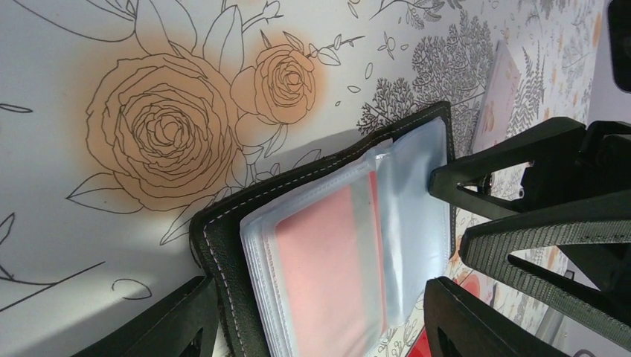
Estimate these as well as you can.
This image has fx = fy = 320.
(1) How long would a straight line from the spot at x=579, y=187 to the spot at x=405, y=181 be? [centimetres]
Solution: 9.7 cm
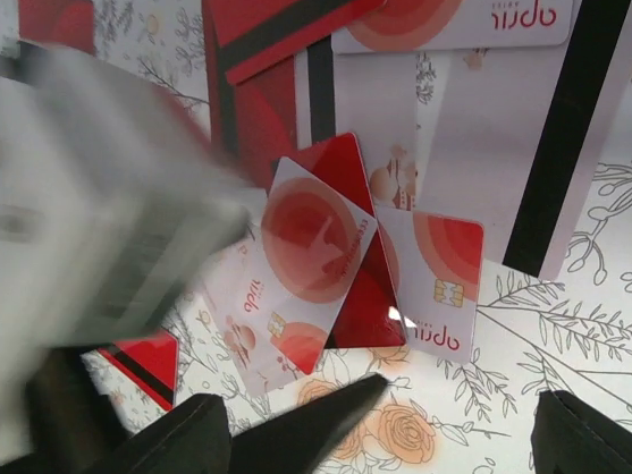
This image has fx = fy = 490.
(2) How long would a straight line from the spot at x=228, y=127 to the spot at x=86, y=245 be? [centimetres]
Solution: 16.4 cm
